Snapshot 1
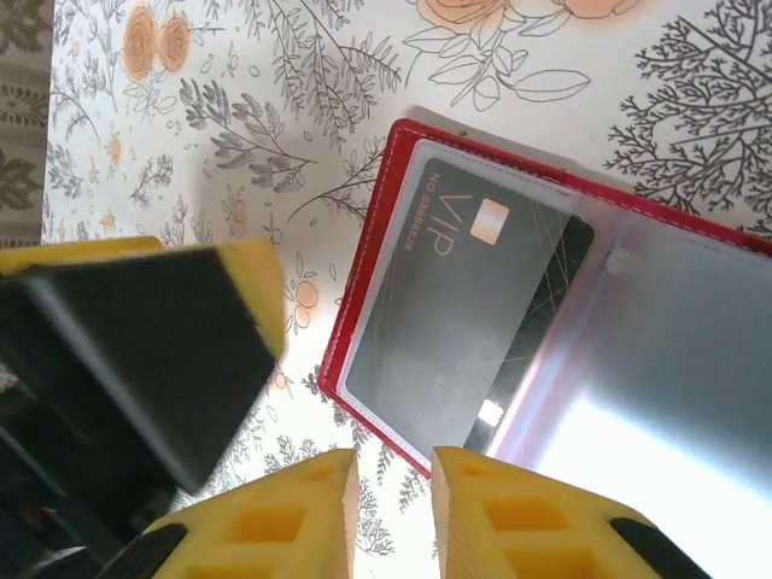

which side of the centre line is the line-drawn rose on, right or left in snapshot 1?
left
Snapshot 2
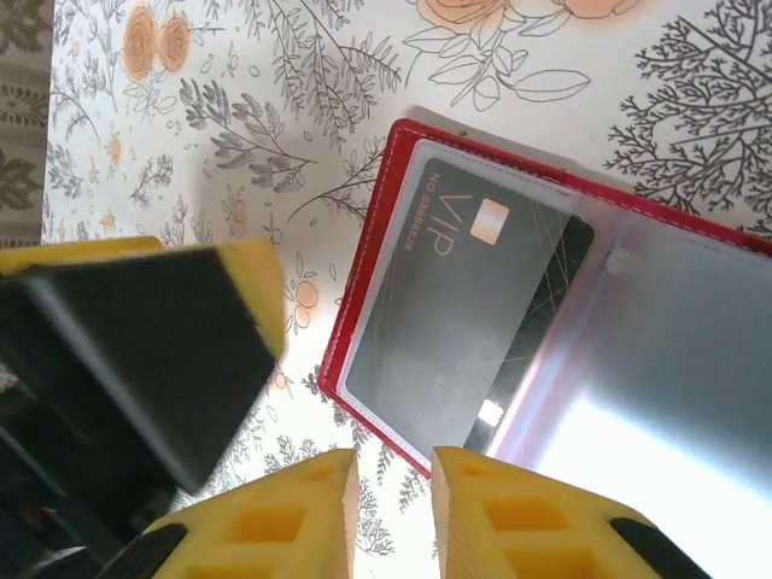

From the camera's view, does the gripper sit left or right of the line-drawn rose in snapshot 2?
right
